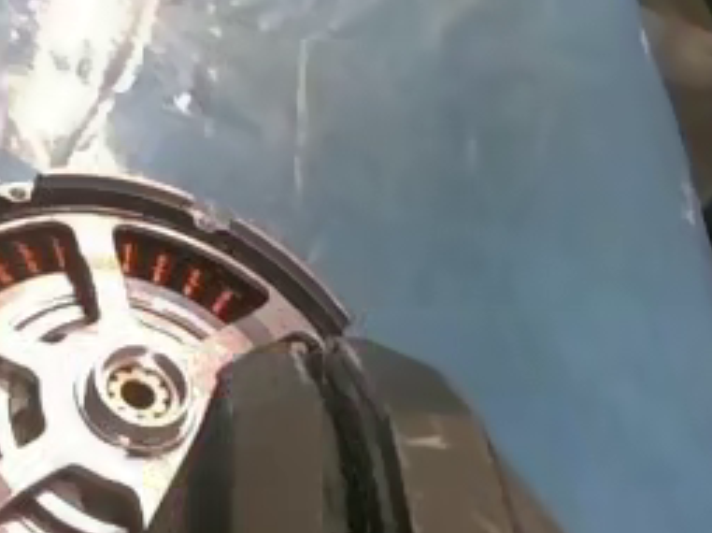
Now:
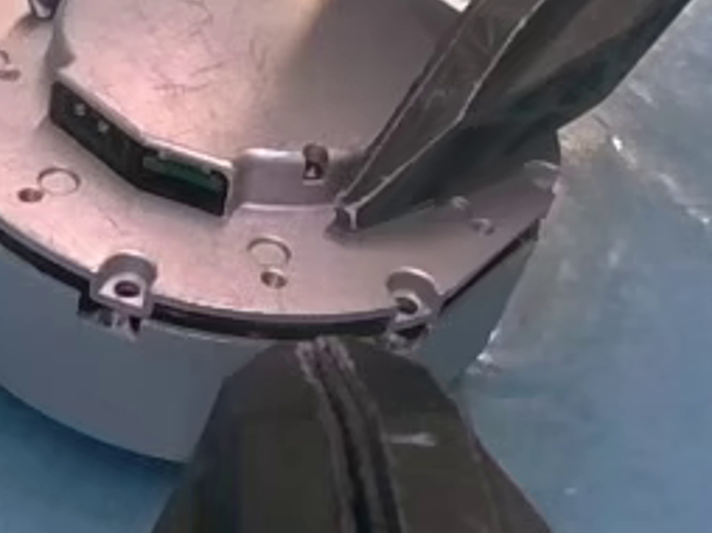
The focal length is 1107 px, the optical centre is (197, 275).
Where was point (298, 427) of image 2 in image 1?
on the gripper
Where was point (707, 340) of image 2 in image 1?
hidden
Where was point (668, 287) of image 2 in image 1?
hidden
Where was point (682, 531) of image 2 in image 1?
out of view
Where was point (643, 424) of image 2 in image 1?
out of view
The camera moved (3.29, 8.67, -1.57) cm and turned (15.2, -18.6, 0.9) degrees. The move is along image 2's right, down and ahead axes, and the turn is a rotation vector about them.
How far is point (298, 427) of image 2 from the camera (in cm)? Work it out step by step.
Same point in image 1: it moves with the camera, so can't triangulate
Depth by eye ~ 7.8 cm
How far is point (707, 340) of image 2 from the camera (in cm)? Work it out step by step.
Same point in image 1: hidden, so can't triangulate
Depth by eye ~ 19.5 cm
